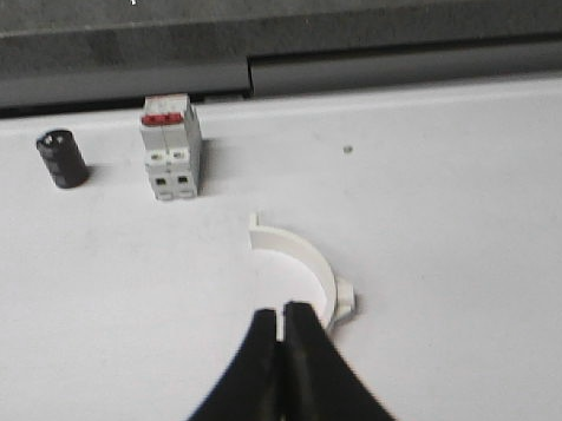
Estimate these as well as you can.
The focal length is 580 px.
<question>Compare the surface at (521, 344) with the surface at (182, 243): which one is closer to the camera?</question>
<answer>surface at (521, 344)</answer>
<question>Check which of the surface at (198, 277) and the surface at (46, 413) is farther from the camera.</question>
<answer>surface at (198, 277)</answer>
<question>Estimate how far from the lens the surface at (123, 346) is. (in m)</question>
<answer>0.391</answer>
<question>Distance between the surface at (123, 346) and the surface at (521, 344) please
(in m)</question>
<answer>0.256</answer>
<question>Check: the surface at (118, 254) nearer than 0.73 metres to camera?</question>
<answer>yes</answer>
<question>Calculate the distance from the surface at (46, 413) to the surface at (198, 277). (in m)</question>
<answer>0.129</answer>
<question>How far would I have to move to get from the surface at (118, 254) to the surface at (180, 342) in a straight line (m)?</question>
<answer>0.098</answer>
